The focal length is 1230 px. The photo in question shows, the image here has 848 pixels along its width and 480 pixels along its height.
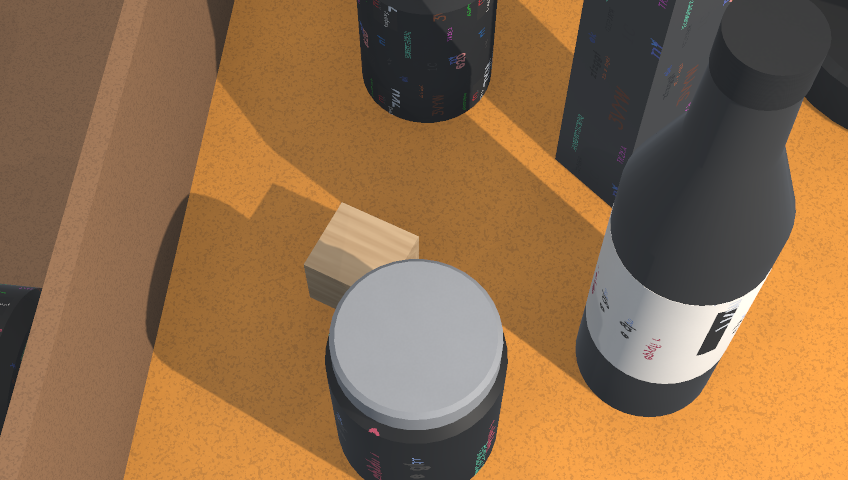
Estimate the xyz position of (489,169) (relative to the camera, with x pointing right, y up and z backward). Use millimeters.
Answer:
(31, 34, -586)

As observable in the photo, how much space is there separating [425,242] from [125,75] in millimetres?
165

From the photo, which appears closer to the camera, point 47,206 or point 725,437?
point 725,437

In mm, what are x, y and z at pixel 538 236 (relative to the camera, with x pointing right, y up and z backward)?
(53, 2, -570)

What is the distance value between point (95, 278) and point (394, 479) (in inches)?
5.50

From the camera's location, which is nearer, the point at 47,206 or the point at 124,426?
the point at 124,426

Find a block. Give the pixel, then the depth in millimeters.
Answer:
[354,252], 529 millimeters

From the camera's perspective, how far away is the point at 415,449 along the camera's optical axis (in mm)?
449

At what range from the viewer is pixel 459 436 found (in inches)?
17.65

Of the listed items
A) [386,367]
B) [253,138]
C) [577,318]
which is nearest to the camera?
[386,367]

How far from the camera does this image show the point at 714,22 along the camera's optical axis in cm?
48.8

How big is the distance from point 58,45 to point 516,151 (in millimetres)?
235

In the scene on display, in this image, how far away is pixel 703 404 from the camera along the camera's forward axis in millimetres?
532

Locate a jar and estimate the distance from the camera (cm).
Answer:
(416,372), 43.5 cm

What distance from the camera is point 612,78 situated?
50.3 centimetres

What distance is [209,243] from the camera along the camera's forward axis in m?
0.568

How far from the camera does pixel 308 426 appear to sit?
1.730ft

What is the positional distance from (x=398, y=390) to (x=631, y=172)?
0.110 m

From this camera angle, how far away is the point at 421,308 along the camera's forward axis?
44.6 centimetres
